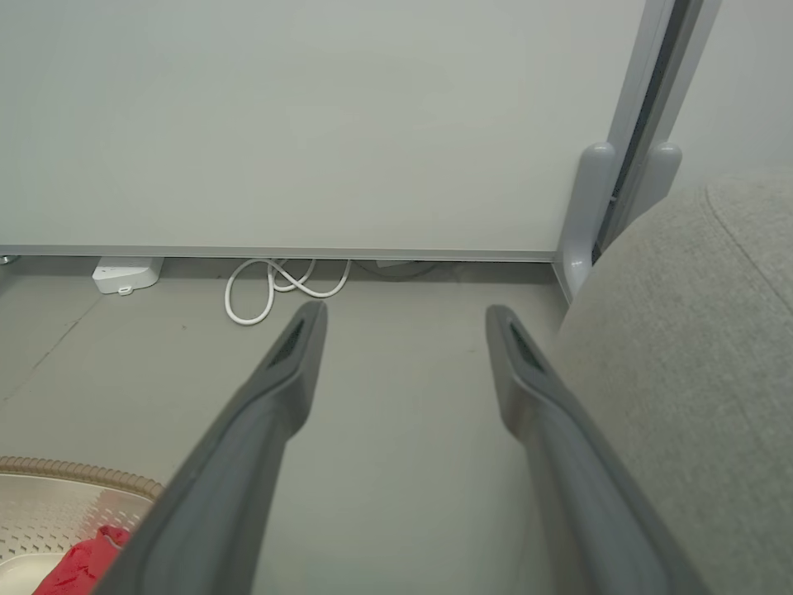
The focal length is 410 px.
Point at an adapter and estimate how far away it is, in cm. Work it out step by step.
Location: (125, 274)
Endpoints: (92, 275), (158, 276)
Apparent span = √((158 - 92)² + (276 - 275)²) = 66 px
True span ≈ 10.3 cm
Depth = focal length · true span / apparent span = 410 · 10.3 / 66 = 64.0 cm
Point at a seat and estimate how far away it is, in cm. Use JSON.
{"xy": [776, 355], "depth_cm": 13.7}
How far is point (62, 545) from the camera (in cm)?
34.7
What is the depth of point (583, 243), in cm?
56.8
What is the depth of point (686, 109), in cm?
45.1
